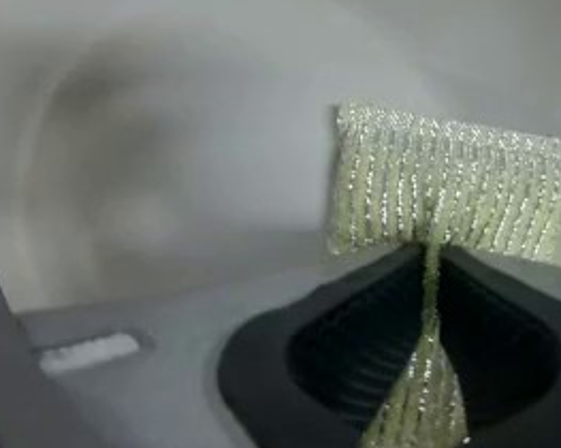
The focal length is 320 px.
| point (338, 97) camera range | 5.0in |
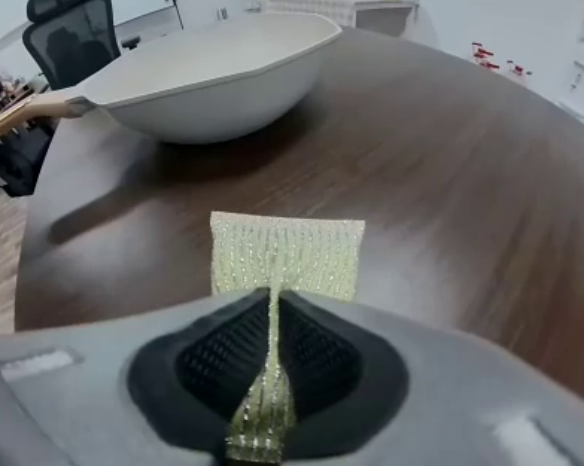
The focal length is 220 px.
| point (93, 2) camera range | 19.5in |
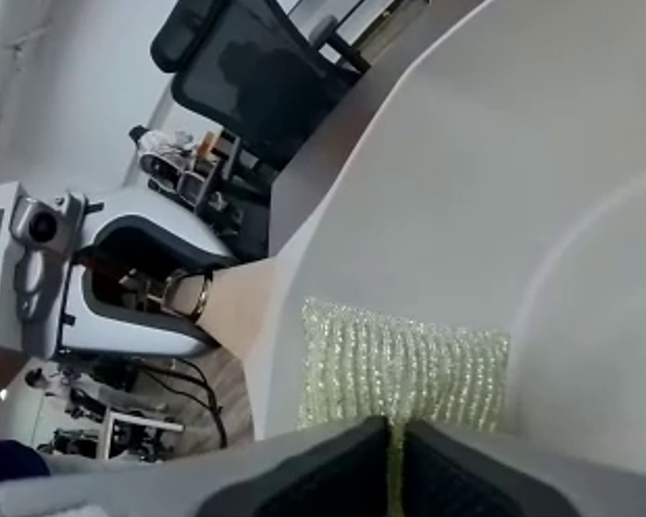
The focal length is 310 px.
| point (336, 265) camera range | 5.2in |
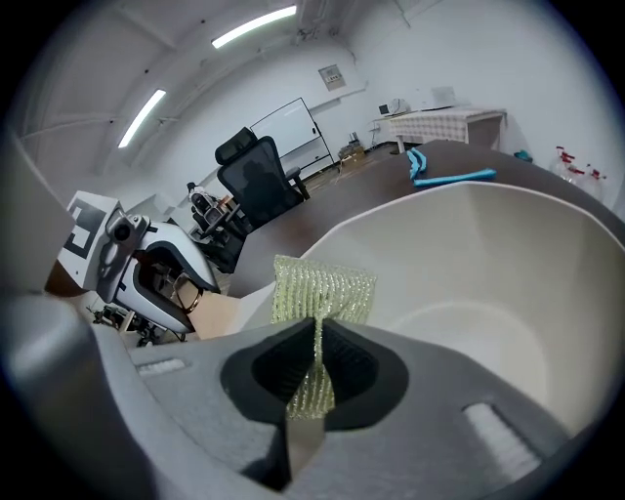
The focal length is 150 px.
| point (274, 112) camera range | 93.5in |
